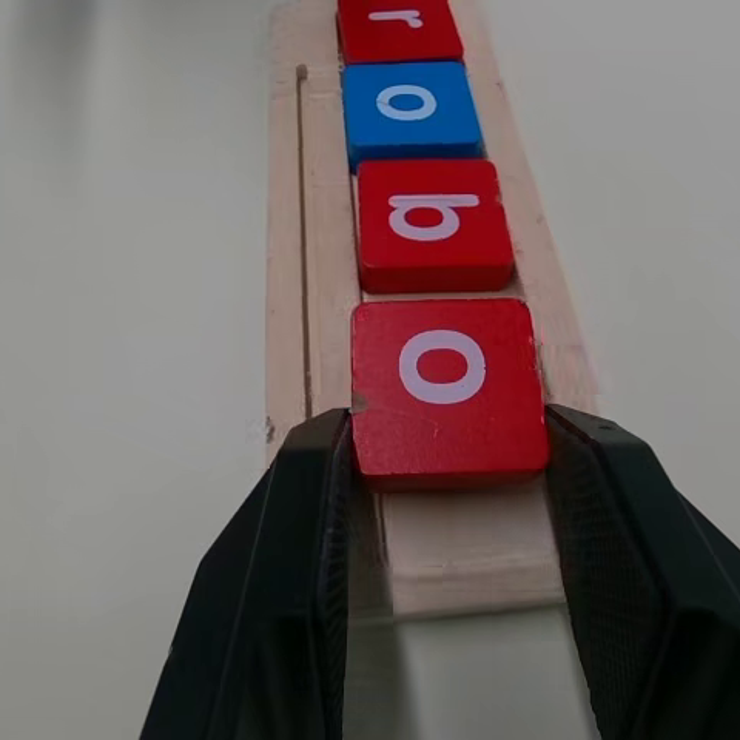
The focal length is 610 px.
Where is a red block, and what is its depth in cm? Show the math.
Pixel: (446, 381)
Edge pixels: (353, 397), (541, 390)
Apparent span = sqrt((541 - 353)**2 + (397 - 390)**2) = 188 px
Physical span ~ 2.9 cm
Depth = focal length * physical span / apparent span = 610 * 2.9 / 188 = 9.4 cm
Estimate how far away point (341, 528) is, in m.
0.07
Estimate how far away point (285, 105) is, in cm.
15.4
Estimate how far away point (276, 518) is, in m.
0.07
